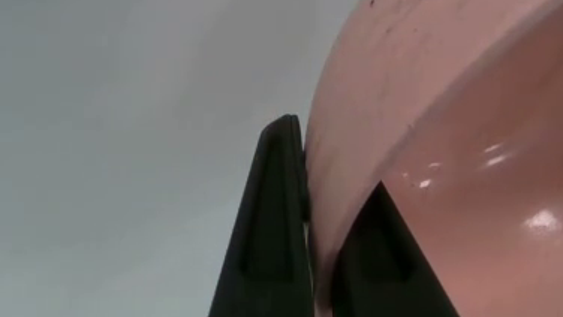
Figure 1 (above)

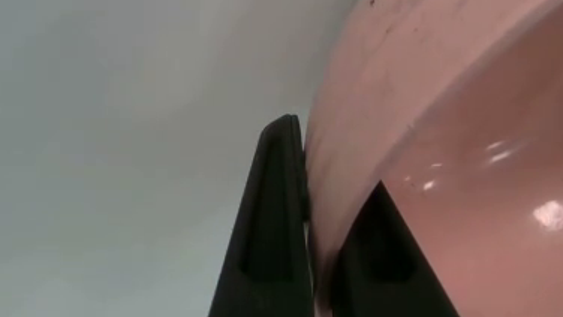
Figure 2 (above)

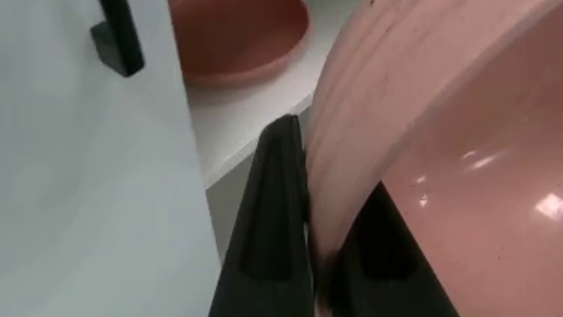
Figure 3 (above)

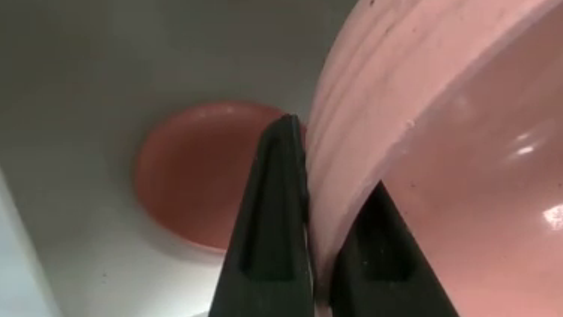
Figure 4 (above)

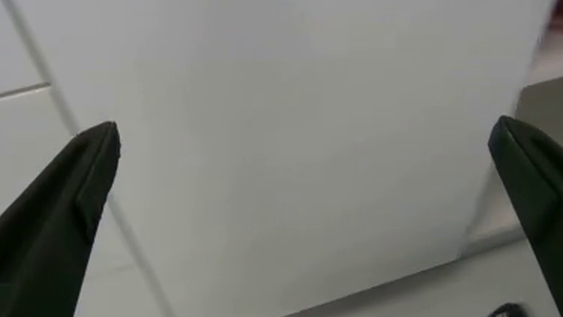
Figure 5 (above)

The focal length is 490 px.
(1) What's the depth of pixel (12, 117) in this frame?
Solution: 29.5 cm
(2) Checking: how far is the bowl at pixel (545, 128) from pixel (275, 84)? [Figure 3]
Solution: 33.3 cm
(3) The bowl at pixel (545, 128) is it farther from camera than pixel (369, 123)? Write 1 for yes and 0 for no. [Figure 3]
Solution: 1
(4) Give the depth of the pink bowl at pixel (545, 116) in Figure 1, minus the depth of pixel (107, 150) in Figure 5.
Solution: 2.9 cm
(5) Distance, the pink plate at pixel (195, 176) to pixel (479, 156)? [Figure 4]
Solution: 30.1 cm
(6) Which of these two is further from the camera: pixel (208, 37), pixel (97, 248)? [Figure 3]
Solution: pixel (208, 37)
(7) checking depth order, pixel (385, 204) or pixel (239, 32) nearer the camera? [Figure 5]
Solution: pixel (239, 32)
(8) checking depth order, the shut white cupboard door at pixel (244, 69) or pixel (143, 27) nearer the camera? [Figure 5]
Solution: pixel (143, 27)
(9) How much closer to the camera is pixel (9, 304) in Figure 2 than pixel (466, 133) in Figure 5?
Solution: 31.8 cm
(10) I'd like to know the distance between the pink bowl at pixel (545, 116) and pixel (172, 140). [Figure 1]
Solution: 12.6 cm
